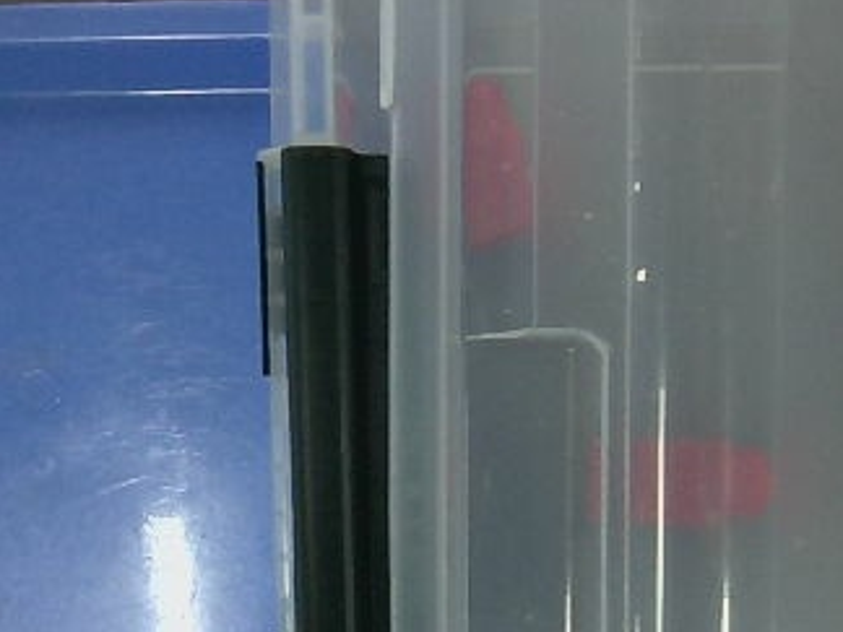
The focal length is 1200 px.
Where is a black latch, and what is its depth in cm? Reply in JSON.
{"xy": [329, 498], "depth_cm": 29.7}
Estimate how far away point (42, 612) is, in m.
0.469
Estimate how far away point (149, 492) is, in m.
0.467
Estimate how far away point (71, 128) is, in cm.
45.9
